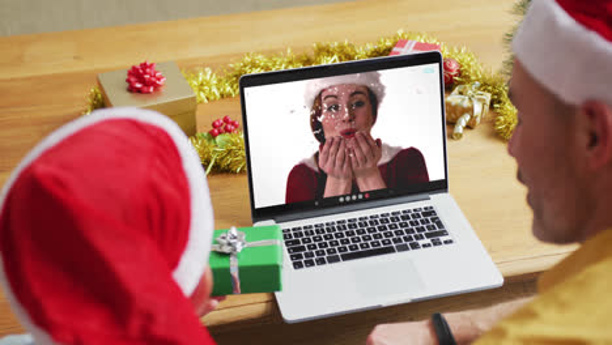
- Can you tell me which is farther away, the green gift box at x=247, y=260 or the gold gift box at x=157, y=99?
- The gold gift box.
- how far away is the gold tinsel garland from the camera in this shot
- 210 cm.
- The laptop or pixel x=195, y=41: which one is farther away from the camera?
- Pixel x=195, y=41.
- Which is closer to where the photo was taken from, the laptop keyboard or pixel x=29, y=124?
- The laptop keyboard.
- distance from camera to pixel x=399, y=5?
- 237 cm.
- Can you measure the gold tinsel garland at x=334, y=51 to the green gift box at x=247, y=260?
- 72 cm.
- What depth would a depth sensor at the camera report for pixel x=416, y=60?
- 173 cm.
